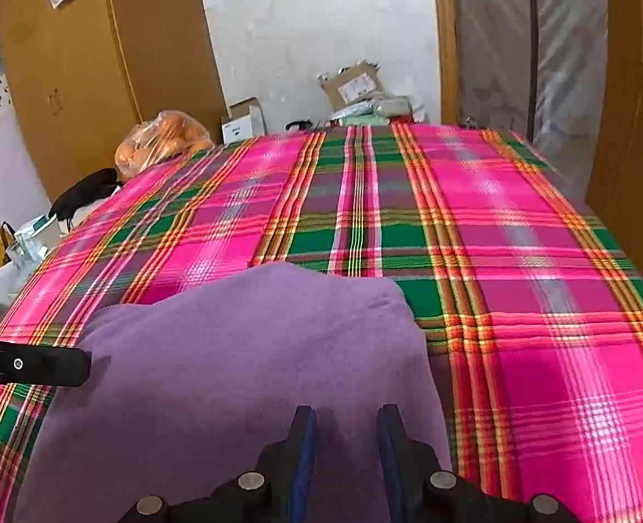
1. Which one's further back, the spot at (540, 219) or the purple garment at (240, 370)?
The spot at (540, 219)
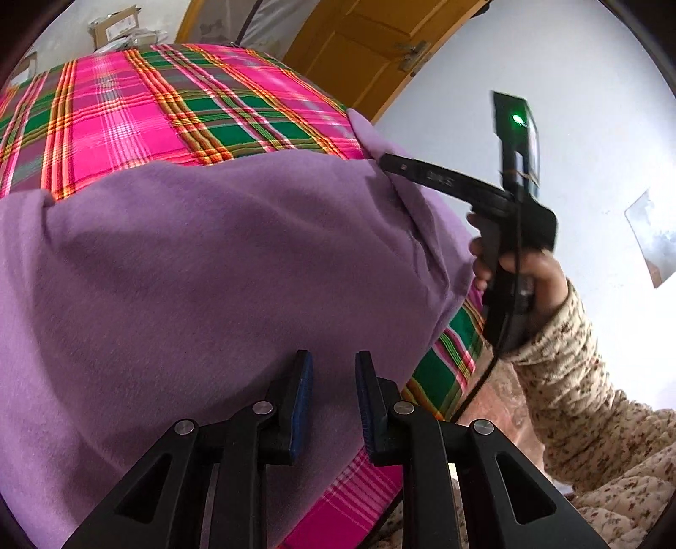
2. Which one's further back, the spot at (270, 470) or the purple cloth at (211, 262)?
The purple cloth at (211, 262)
